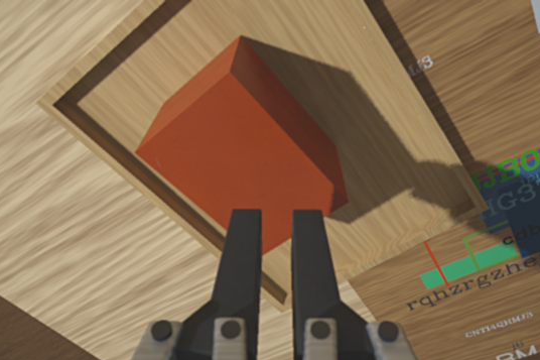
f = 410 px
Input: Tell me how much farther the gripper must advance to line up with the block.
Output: 0.034 metres
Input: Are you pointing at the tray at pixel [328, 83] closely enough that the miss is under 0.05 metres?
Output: Yes
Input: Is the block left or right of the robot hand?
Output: Left
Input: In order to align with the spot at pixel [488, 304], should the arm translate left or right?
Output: Right
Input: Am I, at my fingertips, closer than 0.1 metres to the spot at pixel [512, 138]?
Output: No
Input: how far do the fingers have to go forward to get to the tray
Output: 0.082 metres
